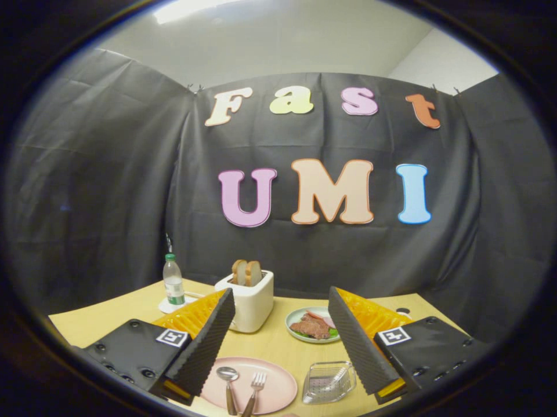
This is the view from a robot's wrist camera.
Question: I want the one farther from the camera, the worktop near (270, 343) or pixel (190, 222). Answer in JSON.
Answer: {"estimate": "pixel (190, 222)"}

Question: how far is it pixel (340, 320) to pixel (391, 132)
Use millimeters. No need to be exact. Answer in JSON.
Answer: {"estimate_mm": 867}

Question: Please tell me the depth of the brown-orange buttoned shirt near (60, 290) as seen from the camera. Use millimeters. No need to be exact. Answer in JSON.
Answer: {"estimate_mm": null}

